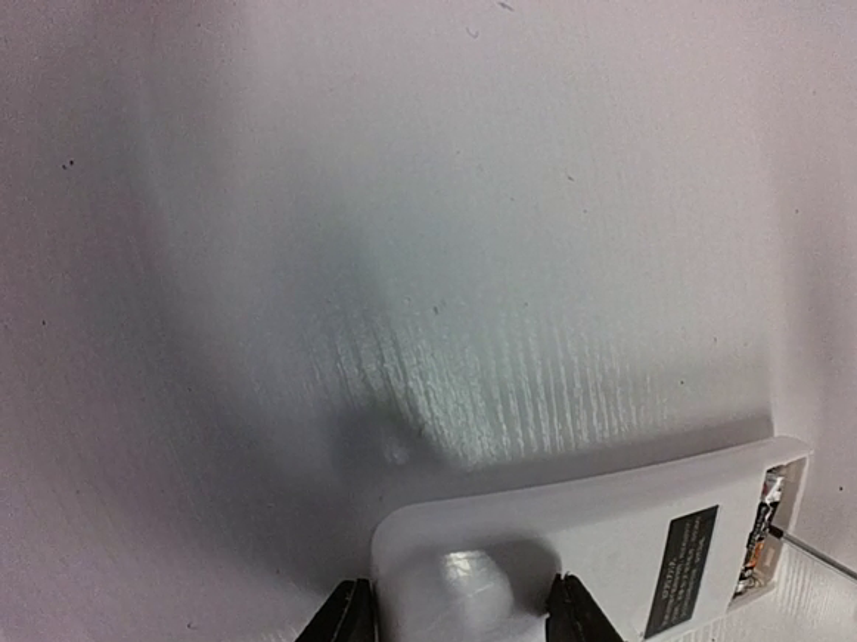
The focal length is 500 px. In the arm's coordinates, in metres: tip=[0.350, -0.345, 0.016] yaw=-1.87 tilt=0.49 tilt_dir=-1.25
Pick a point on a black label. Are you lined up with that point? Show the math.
Black label: pixel (689, 532)
Spot straight below the gripper: (456, 605)
Offset right in the picture: about 0.057 m
Offset up in the picture: about 0.005 m
Picture right, in the arm's axes = (cos(yaw), sin(yaw)) = (cos(-1.87), sin(-1.87)) = (-0.295, -0.956)
Picture up, in the arm's axes = (-sin(yaw), cos(yaw)) = (0.956, -0.295)
Move = offset right * picture right + offset up * picture up = 0.057 * (-0.295, -0.956) + 0.005 * (0.956, -0.295) = (-0.012, -0.056) m
Target = tip + move = (0.350, -0.345) + (-0.012, -0.056) = (0.338, -0.401) m
Distance to move = sqrt((-0.012)^2 + (-0.056)^2) = 0.057 m
Lined up (within 0.02 m)? 0.057 >= 0.02, so no
